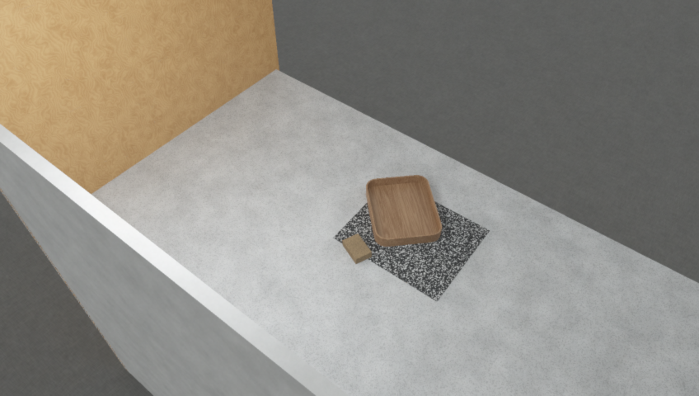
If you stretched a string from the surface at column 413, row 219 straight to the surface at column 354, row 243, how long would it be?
15.2 cm
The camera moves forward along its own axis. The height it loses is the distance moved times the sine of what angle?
49 degrees
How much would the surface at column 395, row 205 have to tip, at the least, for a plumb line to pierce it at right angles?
0 degrees
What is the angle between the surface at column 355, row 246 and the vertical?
90 degrees
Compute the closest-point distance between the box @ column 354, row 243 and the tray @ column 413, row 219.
2.9 cm
